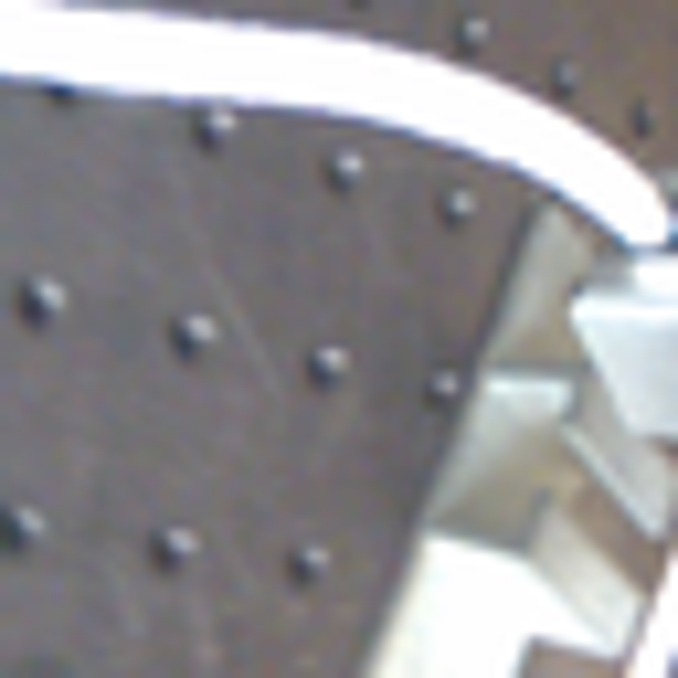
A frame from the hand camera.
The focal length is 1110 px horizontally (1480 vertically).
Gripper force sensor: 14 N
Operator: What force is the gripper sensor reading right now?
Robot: The gripper force sensor is reading 14 N.
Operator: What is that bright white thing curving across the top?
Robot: It's a smooth, bright white curved strip, but I can't be sure what it belongs to.
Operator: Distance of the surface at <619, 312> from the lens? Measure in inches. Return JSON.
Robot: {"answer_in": 5}
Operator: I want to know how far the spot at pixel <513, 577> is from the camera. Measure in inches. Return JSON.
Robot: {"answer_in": 7}
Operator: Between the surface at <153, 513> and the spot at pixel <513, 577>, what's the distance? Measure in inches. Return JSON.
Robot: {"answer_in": 2}
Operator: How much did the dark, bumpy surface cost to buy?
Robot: I can't tell from a photo.
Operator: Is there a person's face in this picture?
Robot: No, there isn't.
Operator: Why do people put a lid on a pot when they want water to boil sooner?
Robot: A lid traps heat and steam, so the water warms up faster.
